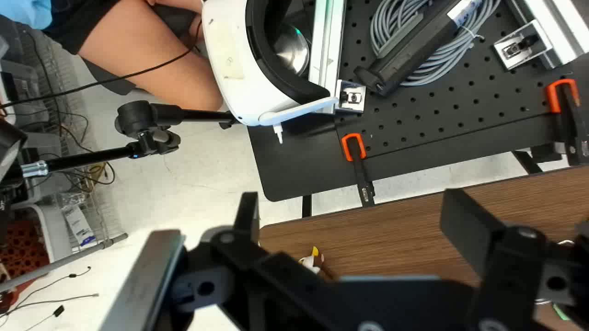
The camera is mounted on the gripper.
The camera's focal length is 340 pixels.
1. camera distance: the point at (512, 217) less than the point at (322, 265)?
yes
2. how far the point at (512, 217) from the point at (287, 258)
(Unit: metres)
Close to 0.538m.
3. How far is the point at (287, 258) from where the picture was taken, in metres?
Around 0.096m.
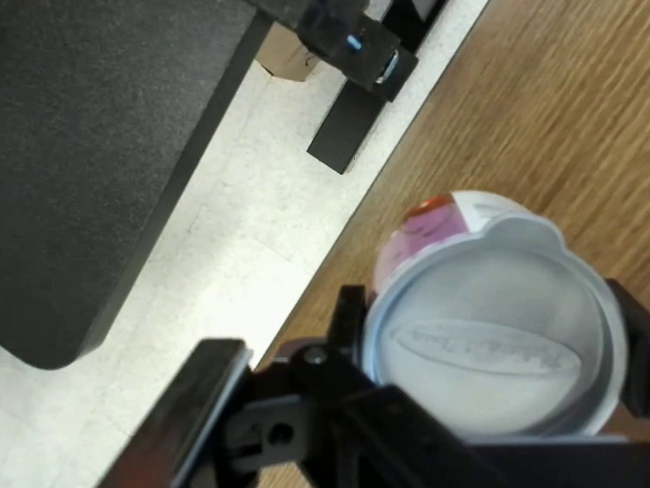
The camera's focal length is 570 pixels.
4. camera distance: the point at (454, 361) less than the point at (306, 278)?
yes
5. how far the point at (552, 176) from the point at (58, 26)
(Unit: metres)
Close to 0.191m.
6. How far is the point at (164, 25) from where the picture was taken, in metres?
Around 0.194m.
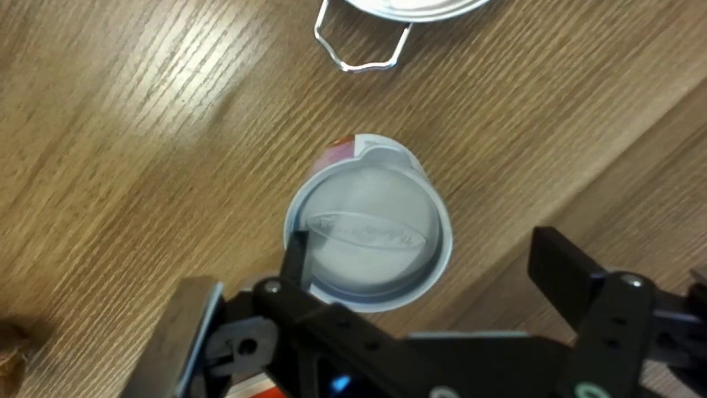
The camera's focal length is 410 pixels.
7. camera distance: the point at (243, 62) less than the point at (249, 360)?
no
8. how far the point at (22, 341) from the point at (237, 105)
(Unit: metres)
Close to 0.196m.
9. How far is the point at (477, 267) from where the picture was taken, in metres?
Around 0.228m.
